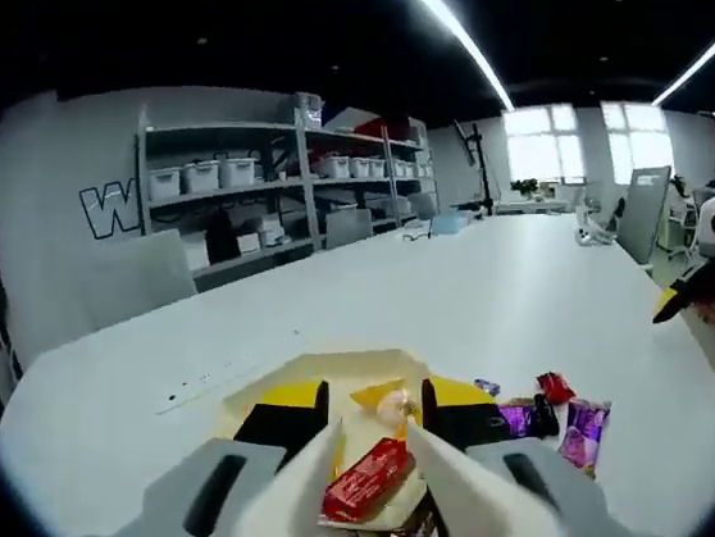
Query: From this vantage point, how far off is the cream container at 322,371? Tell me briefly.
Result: It's roughly 280 millimetres from the lens.
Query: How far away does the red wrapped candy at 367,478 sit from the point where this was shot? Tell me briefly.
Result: Close to 128 millimetres.
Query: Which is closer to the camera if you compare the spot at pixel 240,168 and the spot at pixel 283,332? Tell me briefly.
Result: It looks like the spot at pixel 283,332 is nearer.
